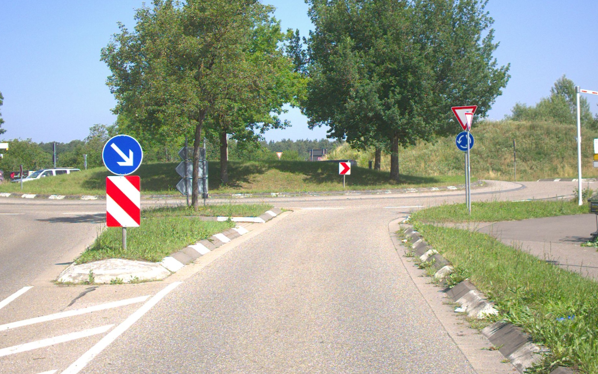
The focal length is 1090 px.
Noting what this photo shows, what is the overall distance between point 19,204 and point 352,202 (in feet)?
41.4

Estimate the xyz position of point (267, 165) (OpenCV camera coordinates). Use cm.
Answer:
(-141, -96, 4965)

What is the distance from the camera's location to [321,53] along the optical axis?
168 feet

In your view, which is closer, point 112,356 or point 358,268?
point 112,356

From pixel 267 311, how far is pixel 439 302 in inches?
82.8

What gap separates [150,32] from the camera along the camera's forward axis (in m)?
29.3

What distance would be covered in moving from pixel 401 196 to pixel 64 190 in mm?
13866

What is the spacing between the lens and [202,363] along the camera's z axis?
8.49 metres

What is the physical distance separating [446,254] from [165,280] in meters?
4.93

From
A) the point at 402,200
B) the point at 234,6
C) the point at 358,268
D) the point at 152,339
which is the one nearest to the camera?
the point at 152,339

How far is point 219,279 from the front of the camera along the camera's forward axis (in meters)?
14.6

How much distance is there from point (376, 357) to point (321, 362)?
0.48 meters

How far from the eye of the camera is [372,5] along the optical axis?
48452 millimetres

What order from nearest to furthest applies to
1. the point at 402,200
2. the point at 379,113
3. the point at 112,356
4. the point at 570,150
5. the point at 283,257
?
1. the point at 112,356
2. the point at 283,257
3. the point at 402,200
4. the point at 379,113
5. the point at 570,150

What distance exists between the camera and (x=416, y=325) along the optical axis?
10.6 metres

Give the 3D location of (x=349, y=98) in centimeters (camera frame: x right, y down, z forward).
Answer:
(220, -383, 4789)

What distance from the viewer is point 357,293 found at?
13114 millimetres

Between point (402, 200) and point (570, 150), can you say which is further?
point (570, 150)

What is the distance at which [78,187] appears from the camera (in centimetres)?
4744

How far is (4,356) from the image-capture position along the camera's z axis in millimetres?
8754

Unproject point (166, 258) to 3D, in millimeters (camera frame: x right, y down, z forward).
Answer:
(-1900, 1011, 15701)

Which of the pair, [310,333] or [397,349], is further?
[310,333]

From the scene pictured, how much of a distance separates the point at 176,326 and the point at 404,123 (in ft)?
120
